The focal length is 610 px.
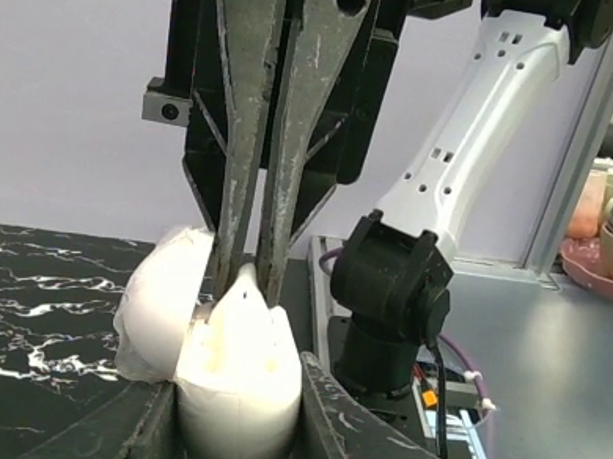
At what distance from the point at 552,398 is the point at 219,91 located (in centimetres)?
50.7

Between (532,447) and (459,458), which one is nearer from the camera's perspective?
(459,458)

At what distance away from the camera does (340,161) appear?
0.678 feet

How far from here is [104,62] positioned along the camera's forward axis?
723 mm

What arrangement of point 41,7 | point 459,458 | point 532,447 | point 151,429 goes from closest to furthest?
point 151,429
point 459,458
point 532,447
point 41,7

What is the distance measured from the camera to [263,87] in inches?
6.14

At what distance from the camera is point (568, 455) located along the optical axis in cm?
50.9

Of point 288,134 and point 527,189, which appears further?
point 527,189

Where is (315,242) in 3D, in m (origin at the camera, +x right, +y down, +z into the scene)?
(0.010, 0.019, 0.817)

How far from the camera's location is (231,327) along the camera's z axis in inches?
4.58

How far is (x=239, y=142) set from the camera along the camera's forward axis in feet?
0.498

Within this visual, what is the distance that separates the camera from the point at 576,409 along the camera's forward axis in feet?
1.868

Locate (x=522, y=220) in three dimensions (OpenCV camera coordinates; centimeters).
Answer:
(27.8, -0.9, 82.8)

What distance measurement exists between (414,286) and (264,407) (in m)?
0.360

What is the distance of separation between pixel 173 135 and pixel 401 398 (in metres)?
0.427

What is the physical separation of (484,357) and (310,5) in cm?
53.3

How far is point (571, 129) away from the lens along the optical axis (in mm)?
783

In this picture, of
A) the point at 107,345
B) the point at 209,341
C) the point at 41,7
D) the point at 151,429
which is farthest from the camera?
the point at 41,7

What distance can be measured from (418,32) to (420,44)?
0.56 inches

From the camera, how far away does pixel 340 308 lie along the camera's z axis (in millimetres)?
663

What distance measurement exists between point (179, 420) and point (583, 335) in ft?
2.240

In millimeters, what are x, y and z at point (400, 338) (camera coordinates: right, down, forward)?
(74, 88, 495)

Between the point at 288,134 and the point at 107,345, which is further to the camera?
the point at 107,345
